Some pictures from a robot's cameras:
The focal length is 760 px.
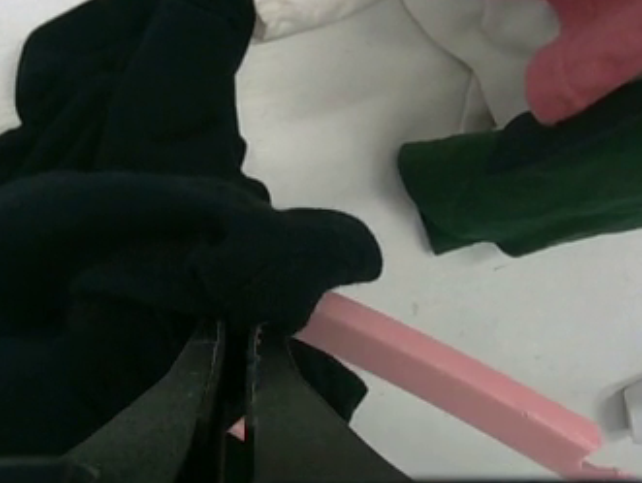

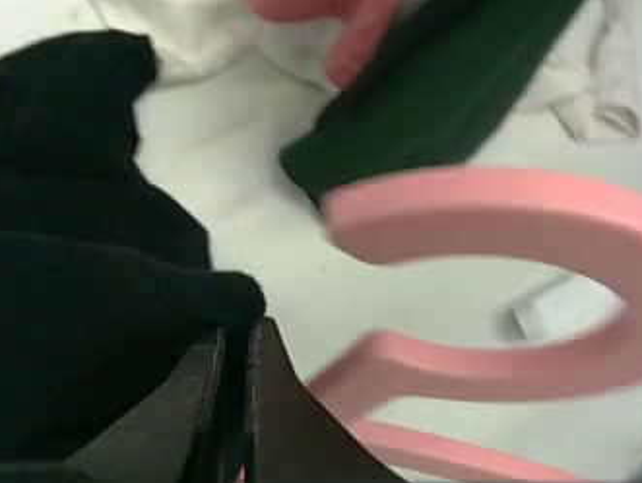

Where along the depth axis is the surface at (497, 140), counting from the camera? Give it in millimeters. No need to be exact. 660
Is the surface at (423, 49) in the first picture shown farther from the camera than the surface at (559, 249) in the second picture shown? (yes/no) Yes.
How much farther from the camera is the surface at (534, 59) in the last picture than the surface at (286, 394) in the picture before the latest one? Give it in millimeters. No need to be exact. 334
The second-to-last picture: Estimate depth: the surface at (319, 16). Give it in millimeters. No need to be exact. 408
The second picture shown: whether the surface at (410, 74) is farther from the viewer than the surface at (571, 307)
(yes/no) No.
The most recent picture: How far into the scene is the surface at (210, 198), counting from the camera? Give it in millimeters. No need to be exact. 554
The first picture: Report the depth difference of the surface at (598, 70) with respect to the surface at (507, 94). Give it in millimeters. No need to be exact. -131
